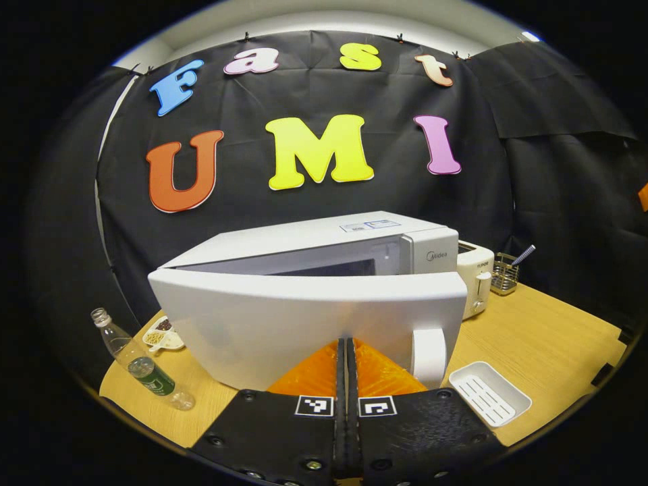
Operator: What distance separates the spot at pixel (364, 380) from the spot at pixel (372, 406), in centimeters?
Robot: Just about 2.7 centimeters.
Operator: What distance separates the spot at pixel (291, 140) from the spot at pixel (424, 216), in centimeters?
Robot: Just about 54.0 centimeters.
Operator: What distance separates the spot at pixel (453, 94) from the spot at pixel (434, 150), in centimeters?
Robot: Just about 37.1 centimeters.
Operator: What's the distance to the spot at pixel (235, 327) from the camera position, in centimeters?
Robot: I'd estimate 16.0 centimeters.
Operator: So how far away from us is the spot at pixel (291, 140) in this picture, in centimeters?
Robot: Maybe 60.2 centimeters.
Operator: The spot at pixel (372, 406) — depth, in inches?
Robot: I'd say 2.4 inches.
